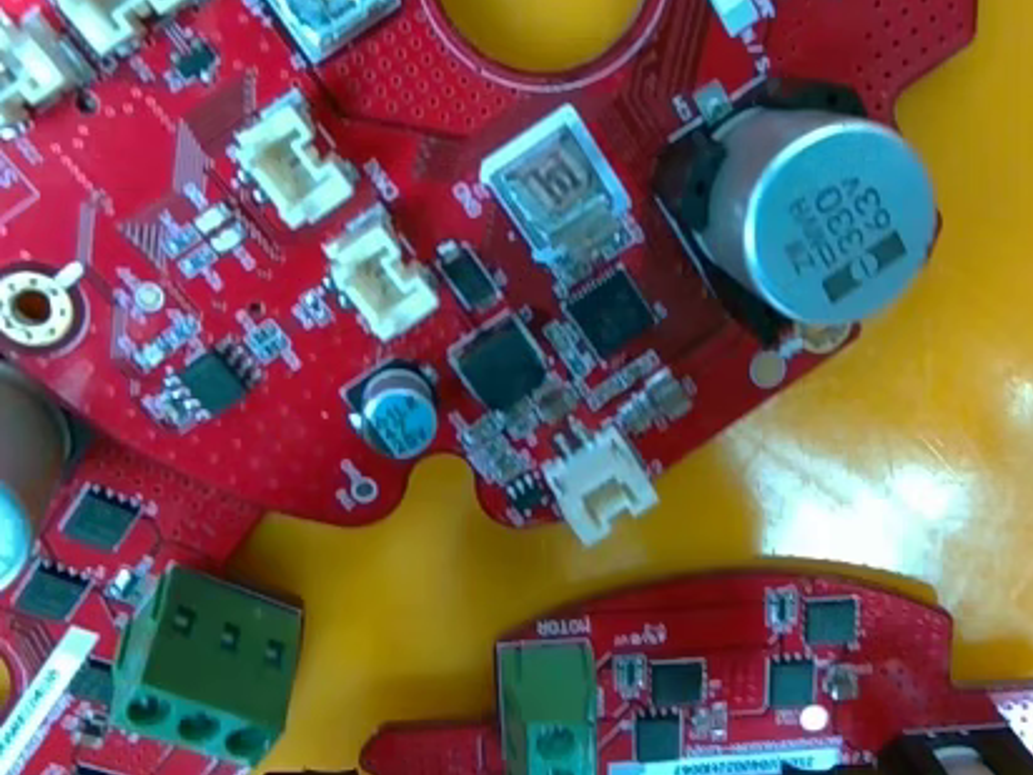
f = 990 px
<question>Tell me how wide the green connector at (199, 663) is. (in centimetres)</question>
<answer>1.7 centimetres</answer>
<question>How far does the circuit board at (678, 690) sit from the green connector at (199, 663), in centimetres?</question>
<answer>5.3 centimetres</answer>
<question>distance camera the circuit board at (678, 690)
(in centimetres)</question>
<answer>11.4 centimetres</answer>
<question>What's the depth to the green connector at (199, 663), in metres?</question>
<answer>0.095 metres</answer>
